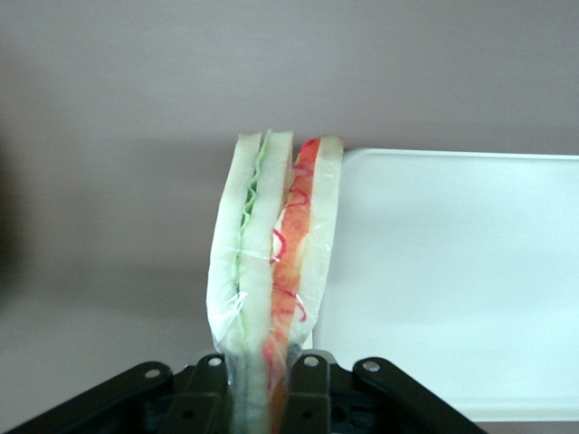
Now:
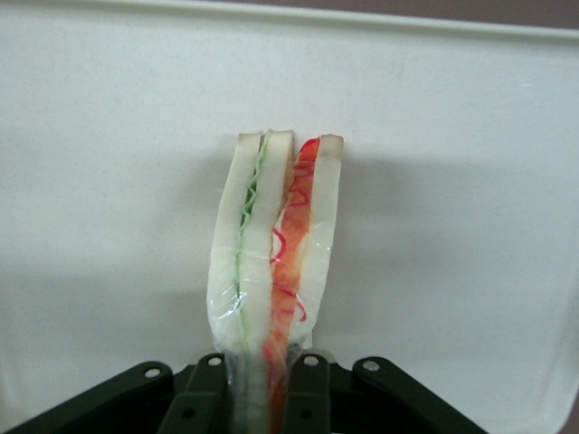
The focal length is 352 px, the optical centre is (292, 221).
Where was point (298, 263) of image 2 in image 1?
moved
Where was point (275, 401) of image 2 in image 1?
moved
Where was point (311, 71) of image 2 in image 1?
[556, 181]
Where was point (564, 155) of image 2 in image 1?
out of view
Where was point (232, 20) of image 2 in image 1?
[515, 154]
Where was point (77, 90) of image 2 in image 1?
[416, 196]
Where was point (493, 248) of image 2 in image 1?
out of view
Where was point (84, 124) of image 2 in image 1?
[415, 214]
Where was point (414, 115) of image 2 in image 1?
out of view
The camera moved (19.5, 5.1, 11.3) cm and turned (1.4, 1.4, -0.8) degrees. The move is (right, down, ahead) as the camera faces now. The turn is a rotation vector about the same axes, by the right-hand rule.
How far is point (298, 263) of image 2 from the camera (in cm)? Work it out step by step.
Match in image 1: it moved, so can't triangulate
Depth by eye ≈ 12.9 cm
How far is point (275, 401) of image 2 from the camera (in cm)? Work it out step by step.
Match in image 1: it moved, so can't triangulate
Depth by eye ≈ 10.9 cm
